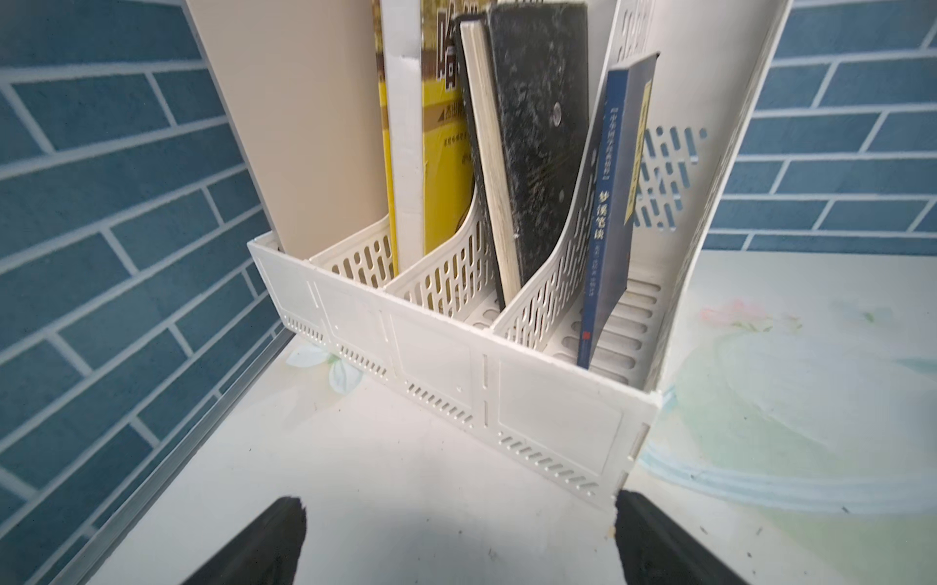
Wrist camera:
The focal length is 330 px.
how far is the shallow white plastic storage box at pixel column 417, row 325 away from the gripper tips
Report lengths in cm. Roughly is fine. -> The gap is 11 cm.
